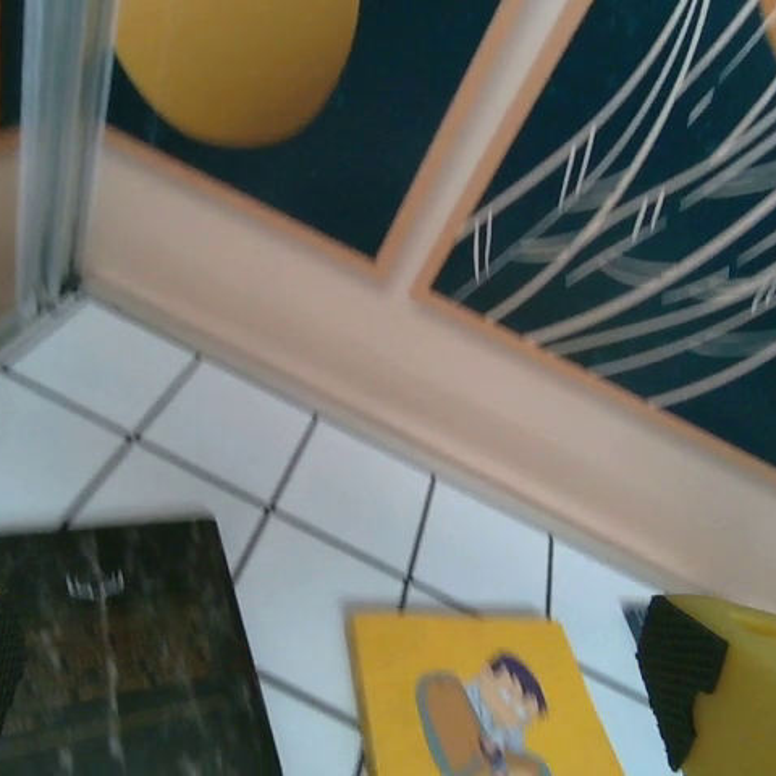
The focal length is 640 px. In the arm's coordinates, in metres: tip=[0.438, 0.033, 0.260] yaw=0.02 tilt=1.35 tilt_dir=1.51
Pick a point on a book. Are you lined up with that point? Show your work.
Book: pixel (463, 695)
Going straight down, the gripper lands: below the picture
Gap right in the picture ≈ 0.164 m
Gap up in the picture ≈ 0.112 m
Picture right, in the arm's axes = (cos(yaw), sin(yaw)) = (cos(0.02), sin(0.02)) = (1.000, 0.020)
Picture up, in the arm's axes = (-sin(yaw), cos(yaw)) = (-0.020, 1.000)
Move = gap right × picture right + gap up × picture up = 0.164 × (1.000, 0.020) + 0.112 × (-0.020, 1.000) = (0.162, 0.115) m
Target = tip + move = (0.438, 0.033) + (0.162, 0.115) = (0.600, 0.148) m
Length of the move = √(0.162² + 0.115²) = 0.199 m
Lined up (within 0.02 m)? 0.199 ≥ 0.02, so no
